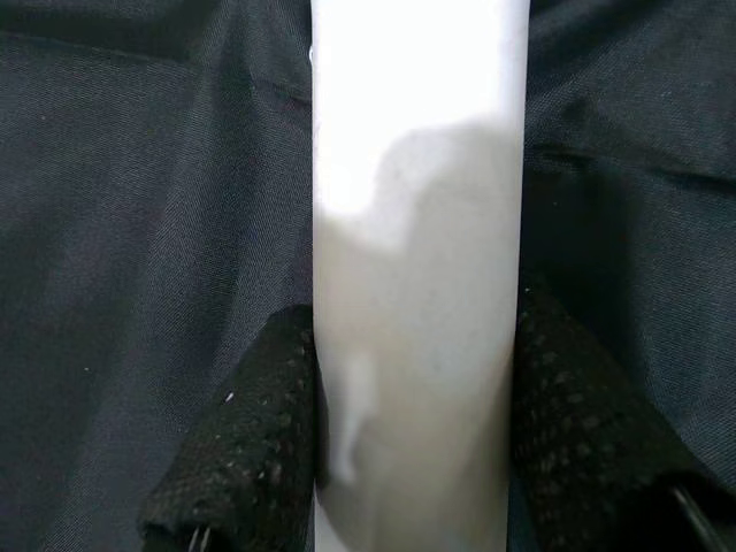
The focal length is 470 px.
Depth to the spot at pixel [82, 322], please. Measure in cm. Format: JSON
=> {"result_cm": 11.3}
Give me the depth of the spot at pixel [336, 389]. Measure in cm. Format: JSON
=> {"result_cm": 7.3}
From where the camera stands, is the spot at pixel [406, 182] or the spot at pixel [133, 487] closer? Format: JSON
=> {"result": "spot at pixel [406, 182]"}
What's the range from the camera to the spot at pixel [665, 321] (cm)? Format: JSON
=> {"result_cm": 10.0}
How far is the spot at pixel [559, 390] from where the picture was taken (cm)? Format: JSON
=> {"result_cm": 6.4}
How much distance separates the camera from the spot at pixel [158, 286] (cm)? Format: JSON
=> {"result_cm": 11.0}
